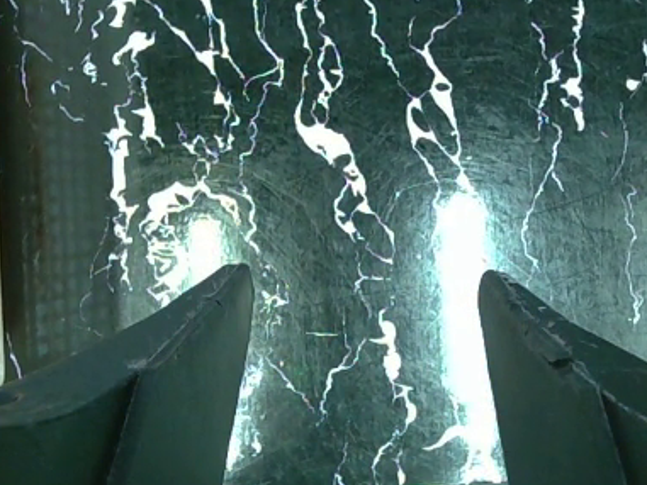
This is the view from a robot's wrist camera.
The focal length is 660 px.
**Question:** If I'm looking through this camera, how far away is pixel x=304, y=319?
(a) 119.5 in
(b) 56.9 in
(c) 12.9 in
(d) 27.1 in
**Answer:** c

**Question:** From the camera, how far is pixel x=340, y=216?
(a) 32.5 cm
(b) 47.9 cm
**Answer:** a

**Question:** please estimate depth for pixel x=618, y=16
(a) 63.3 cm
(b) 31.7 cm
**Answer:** b

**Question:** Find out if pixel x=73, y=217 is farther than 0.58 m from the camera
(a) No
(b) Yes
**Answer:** a

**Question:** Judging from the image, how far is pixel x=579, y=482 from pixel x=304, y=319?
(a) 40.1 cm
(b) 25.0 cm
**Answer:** b

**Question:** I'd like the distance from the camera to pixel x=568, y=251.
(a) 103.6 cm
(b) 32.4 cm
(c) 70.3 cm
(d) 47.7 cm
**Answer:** b

